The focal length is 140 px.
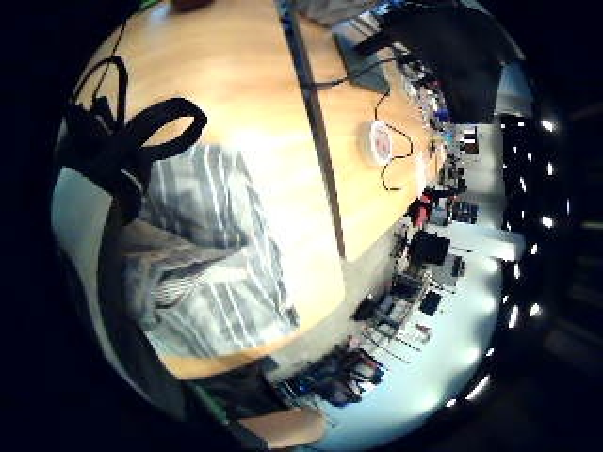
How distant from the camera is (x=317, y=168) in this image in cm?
27.0

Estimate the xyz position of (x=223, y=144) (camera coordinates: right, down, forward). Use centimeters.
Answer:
(-11.4, -8.8, 17.9)

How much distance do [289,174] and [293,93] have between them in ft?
0.482

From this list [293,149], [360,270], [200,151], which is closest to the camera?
[200,151]

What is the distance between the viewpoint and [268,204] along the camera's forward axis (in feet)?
0.759

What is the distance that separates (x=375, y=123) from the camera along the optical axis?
334mm

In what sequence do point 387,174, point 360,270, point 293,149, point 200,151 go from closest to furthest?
1. point 200,151
2. point 293,149
3. point 387,174
4. point 360,270

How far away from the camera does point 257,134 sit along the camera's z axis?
7.86 inches

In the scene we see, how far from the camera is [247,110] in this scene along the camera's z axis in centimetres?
18.4

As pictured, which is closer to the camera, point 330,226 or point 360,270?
point 330,226

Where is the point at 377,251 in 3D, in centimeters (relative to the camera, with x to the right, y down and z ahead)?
(113.2, 70.5, 204.5)

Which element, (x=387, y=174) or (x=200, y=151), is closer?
(x=200, y=151)

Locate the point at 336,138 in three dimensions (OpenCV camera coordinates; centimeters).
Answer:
(7.2, -15.4, 30.9)

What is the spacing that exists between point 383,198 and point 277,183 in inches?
14.98

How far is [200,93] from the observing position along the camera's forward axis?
14.1cm

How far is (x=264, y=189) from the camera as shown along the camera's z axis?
0.224 meters

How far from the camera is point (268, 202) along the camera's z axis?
231 mm

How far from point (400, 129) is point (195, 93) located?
63.8cm

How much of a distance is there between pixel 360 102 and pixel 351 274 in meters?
2.002

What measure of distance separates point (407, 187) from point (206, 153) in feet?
2.342

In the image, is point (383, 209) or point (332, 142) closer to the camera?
point (332, 142)

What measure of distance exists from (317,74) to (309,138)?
0.530 feet

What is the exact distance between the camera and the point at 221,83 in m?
0.152
